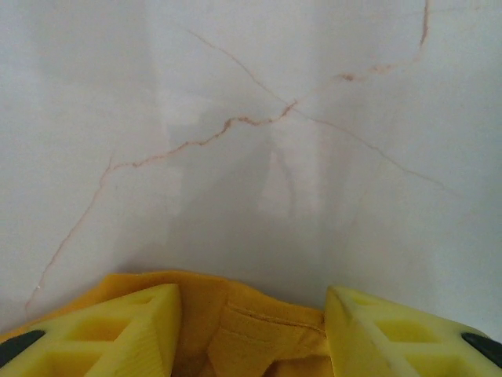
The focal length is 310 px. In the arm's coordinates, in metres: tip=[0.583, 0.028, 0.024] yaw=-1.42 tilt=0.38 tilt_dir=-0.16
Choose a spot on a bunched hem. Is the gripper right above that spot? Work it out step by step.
Bunched hem: at (267, 334)
Where the gripper would land: (253, 298)
Error right in the picture ≈ 0.003 m
Error up in the picture ≈ -0.011 m
Picture right, in the arm's axes = (cos(yaw), sin(yaw)) = (cos(-1.42), sin(-1.42)) = (0.150, -0.989)
Picture up, in the arm's axes = (-sin(yaw), cos(yaw)) = (0.989, 0.150)
Move = error right * picture right + error up * picture up = 0.003 * (0.150, -0.989) + (-0.011) * (0.989, 0.150) = (-0.010, -0.005) m
Goal = tip + move = (0.583, 0.028) + (-0.010, -0.005) = (0.573, 0.023) m
Distance to move = sqrt((-0.010)^2 + (-0.005)^2) = 0.011 m
Lined up (within 0.02 m)? 0.011 < 0.02, so yes
